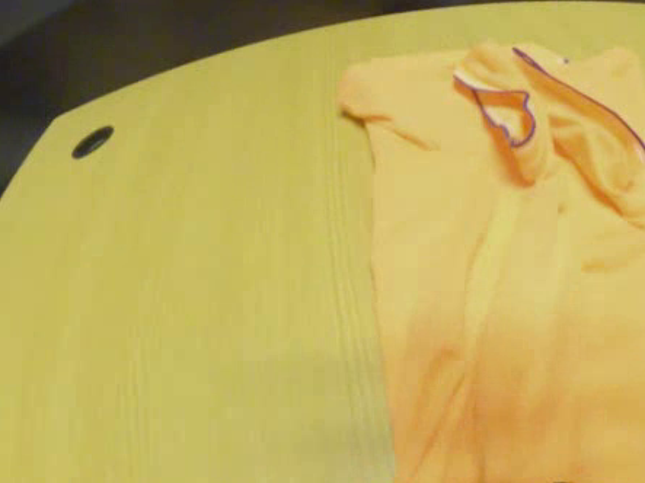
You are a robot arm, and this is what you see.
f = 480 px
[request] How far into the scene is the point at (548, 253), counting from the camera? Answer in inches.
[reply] 8.2 inches
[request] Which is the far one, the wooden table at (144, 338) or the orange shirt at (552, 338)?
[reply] The wooden table
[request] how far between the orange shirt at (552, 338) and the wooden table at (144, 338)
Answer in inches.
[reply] 8.5 inches
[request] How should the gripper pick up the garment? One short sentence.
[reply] Pinch a raised fold of the fabric gently and lift slowly so it doesn't slip or bunch up.
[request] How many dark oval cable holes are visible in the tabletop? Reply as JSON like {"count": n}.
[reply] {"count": 1}
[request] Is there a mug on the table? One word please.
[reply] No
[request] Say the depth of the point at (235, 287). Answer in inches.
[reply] 10.1 inches
